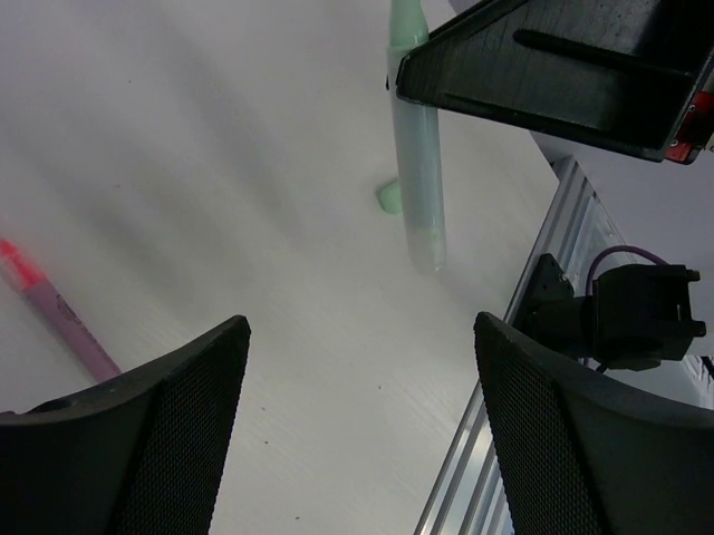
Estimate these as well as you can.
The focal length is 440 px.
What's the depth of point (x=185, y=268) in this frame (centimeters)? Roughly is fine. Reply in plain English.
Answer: In this image, the depth of point (x=185, y=268) is roughly 26cm.
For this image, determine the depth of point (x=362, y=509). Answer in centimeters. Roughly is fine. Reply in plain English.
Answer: The z-distance from the camera to point (x=362, y=509) is 30cm.
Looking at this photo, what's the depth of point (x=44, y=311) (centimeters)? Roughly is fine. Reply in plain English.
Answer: In camera coordinates, point (x=44, y=311) has a depth of 21cm.
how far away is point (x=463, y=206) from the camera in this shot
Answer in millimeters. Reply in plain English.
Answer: From where the picture was taken, point (x=463, y=206) is about 451mm away.
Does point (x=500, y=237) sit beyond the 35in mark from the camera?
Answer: No
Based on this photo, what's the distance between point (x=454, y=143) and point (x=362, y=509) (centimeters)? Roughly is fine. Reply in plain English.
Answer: The distance from point (x=454, y=143) to point (x=362, y=509) is 36cm.
